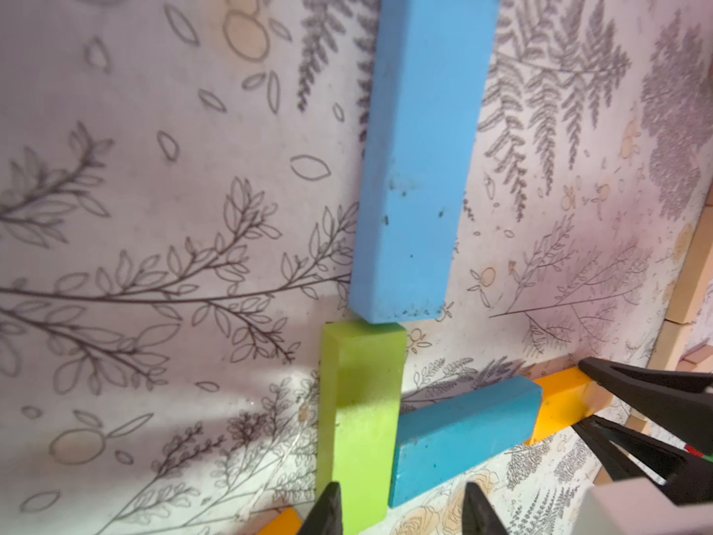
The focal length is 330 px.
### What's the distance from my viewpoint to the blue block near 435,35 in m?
0.078

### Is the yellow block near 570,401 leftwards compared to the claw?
nope

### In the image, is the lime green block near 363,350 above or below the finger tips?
above

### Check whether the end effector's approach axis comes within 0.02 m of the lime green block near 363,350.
nope

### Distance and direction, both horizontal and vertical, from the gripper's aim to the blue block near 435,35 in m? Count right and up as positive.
(0.007, 0.106)

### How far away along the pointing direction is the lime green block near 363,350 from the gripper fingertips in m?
0.019

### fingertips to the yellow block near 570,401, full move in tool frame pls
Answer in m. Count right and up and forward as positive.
(0.095, -0.043, 0.084)

